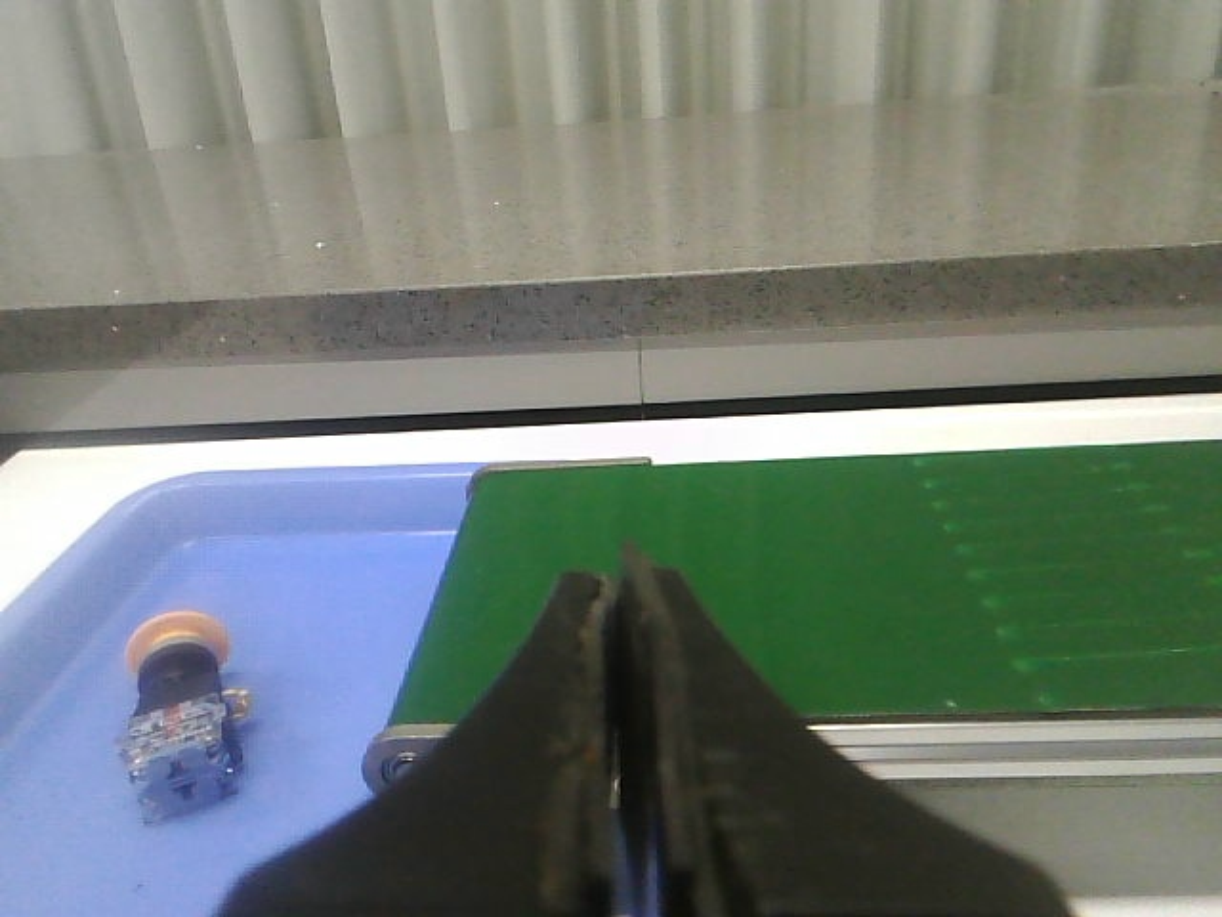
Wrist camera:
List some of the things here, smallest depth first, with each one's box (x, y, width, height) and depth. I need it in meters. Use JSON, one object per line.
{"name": "green board", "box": [391, 441, 831, 283], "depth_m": 0.311}
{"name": "orange round lid", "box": [124, 609, 107, 63], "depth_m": 0.380}
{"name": "blue tray", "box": [0, 466, 474, 451], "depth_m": 0.457}

